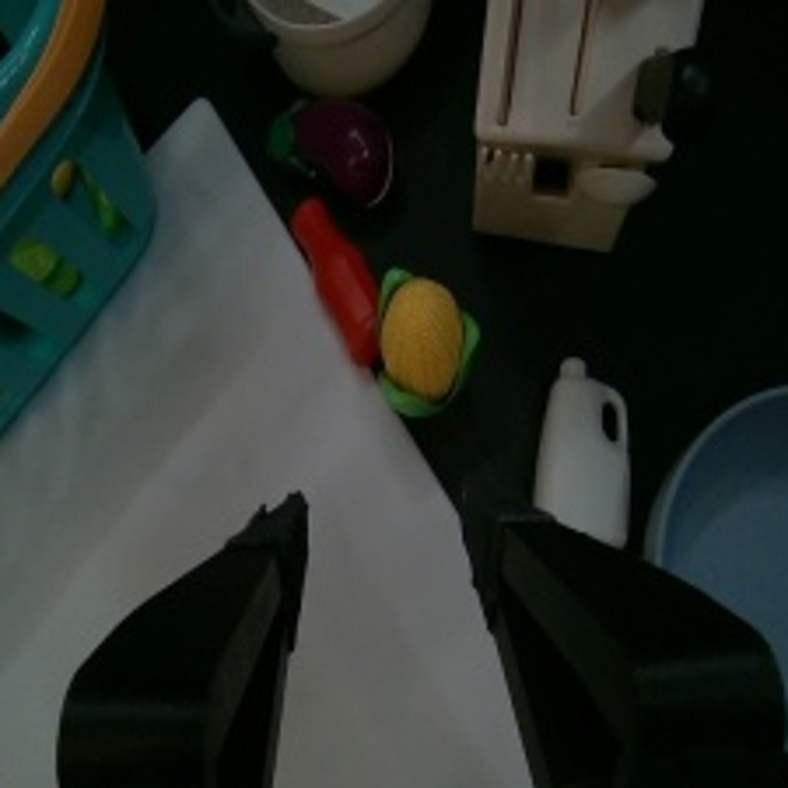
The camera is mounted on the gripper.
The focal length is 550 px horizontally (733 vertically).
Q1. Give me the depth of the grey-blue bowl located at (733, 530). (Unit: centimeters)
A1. ~23.4 cm

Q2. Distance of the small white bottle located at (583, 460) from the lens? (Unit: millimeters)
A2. ~223 mm

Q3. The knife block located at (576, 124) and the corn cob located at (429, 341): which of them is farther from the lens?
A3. the corn cob

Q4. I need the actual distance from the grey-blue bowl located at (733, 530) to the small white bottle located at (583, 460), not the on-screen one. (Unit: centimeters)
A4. ~7.4 cm

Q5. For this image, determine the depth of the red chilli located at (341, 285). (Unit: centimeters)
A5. ~25.3 cm

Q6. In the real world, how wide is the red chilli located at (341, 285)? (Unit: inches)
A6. ~1.0 in

